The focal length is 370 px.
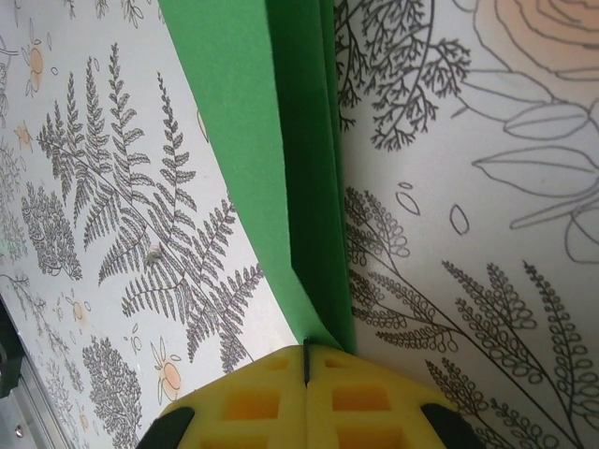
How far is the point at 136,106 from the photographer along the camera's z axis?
126 mm

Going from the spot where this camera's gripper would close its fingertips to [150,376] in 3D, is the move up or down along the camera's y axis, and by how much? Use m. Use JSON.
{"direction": "down", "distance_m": 0.028}

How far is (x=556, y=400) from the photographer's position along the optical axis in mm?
63

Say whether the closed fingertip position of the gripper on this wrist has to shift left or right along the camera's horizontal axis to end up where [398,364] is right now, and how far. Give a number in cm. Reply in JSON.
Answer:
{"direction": "right", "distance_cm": 2.0}

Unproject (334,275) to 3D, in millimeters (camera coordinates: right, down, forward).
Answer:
(7, 12, 83)

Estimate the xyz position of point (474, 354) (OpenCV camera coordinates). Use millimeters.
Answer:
(33, 25, 70)

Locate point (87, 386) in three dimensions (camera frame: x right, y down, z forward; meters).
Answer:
(-0.117, 0.089, 0.197)

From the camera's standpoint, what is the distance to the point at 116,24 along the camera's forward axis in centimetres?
12.5

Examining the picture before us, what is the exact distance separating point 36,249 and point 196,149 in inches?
6.37

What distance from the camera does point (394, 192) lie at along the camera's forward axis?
7.5cm

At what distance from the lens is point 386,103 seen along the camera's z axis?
0.073m

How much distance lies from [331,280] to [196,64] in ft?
0.223

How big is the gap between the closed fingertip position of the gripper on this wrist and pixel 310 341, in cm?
0.6

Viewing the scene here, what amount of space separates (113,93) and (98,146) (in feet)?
0.082

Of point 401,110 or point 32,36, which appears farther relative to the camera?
point 32,36

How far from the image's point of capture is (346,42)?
76 millimetres

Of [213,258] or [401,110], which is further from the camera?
[213,258]

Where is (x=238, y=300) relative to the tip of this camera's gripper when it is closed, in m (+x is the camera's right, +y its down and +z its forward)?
(-0.020, -0.013, 0.016)

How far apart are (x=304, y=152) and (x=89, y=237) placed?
0.431ft

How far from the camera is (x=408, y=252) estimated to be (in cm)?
7.5

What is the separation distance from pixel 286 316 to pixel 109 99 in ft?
0.345

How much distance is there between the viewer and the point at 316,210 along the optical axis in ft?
0.265

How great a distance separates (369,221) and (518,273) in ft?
0.097

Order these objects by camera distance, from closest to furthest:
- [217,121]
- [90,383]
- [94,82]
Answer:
[217,121] → [94,82] → [90,383]

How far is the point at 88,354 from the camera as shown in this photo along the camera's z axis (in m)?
0.189

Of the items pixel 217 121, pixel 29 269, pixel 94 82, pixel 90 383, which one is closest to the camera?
pixel 217 121

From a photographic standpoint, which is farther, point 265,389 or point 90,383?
point 90,383
